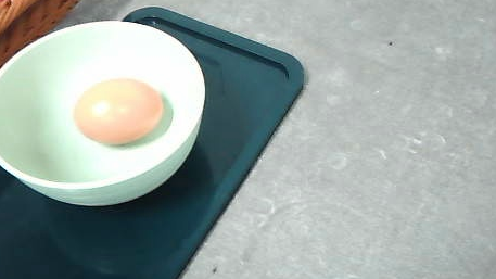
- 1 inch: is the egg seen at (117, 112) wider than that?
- Yes.
